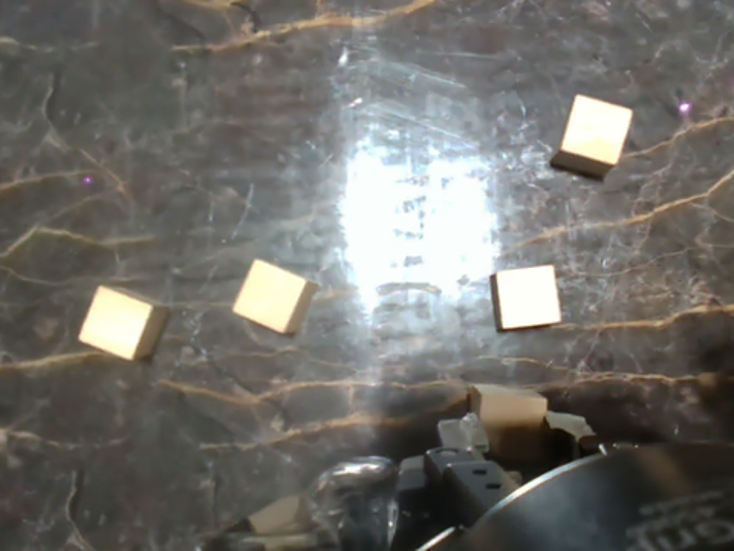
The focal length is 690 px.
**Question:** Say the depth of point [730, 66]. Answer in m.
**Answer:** 0.250

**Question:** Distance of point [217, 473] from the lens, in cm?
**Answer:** 25.3

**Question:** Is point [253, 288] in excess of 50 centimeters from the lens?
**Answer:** no

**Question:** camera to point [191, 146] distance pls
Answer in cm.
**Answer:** 26.0

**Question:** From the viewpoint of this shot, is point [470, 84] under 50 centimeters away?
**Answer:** yes

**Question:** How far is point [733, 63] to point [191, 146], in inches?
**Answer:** 7.9

